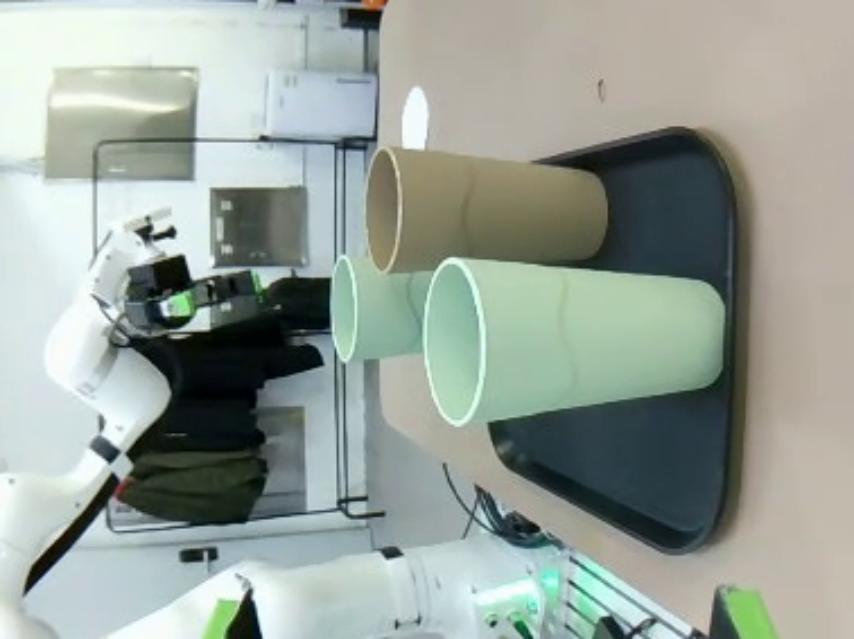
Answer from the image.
Q: How long is the pale mint green cup near (523, 337) please? Measure in centimeters. Don't use digits.
A: seventeen centimetres
Q: What distance is there between the tray near (645, 466) and the pale mint green cup near (523, 337)? Measure in centimeters. Don't use digits.
A: nineteen centimetres
Q: Determine the physical width of the pale mint green cup near (523, 337). Measure in centimeters. Don't use digits.
A: seven centimetres
Q: Say which is nearer to the lens: the brown cup near (439, 206) or the pale mint green cup near (523, 337).
A: the pale mint green cup
Q: Say the depth of the tray near (645, 466). Measure in centimeters. Don't use digits.
A: fifty-four centimetres
